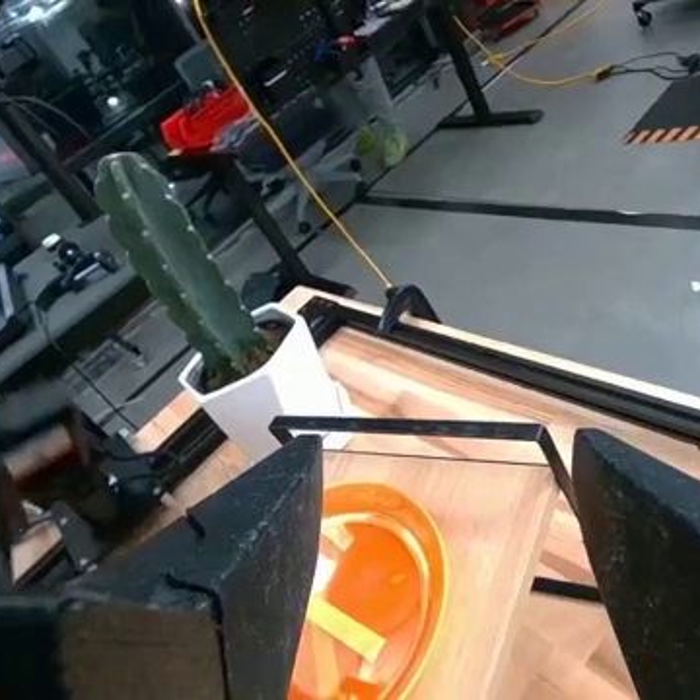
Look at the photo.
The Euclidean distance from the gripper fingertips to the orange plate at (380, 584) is 10.1 inches.
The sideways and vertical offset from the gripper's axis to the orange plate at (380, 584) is 0.6 inches left and 7.2 inches down.
